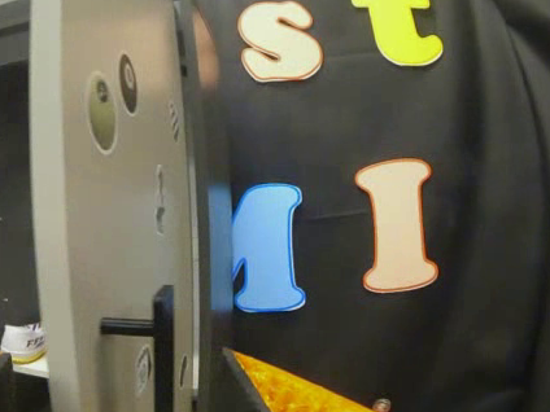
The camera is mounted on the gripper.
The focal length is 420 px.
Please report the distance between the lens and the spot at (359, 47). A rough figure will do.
It's 0.86 m away.
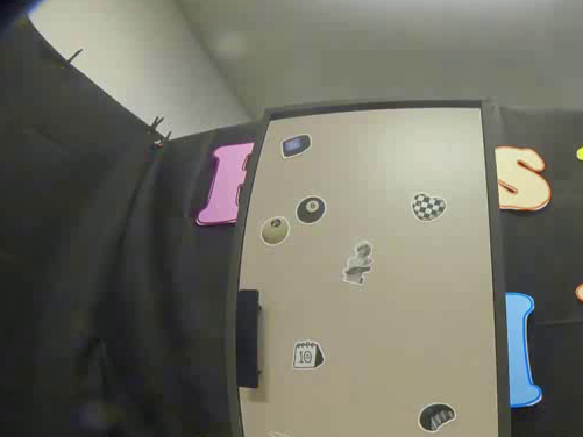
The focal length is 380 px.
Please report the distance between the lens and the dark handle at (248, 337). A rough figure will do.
It's 0.50 m away.
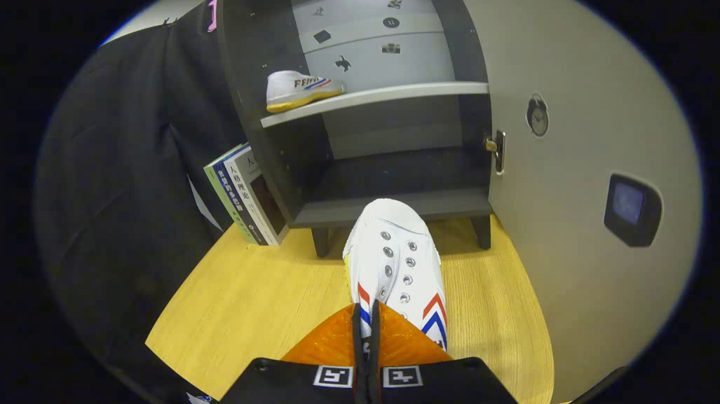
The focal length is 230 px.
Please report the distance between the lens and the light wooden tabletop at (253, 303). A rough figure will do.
It's 0.36 m away.
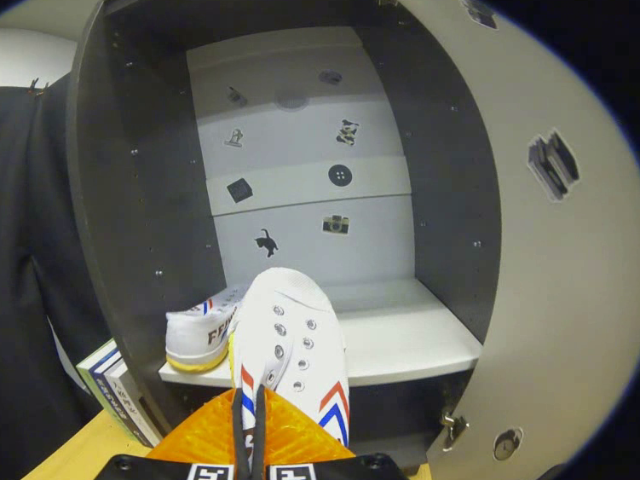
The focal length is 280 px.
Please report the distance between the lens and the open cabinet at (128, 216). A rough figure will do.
It's 0.23 m away.
